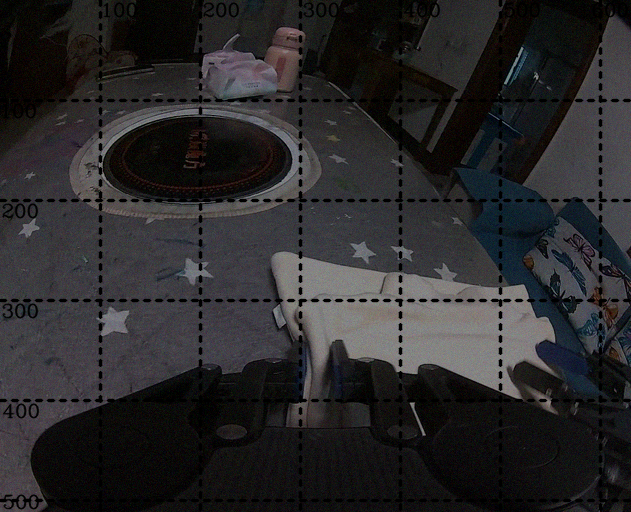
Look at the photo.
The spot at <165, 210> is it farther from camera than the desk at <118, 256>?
Yes.
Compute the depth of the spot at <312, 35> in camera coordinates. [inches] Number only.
126.8
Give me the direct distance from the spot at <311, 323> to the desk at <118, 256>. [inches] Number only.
6.0
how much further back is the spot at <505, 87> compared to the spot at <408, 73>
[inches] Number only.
25.5
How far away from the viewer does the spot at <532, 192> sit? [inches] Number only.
44.1
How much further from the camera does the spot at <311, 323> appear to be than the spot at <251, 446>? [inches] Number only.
4.2
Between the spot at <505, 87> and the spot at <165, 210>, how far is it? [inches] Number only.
146.8
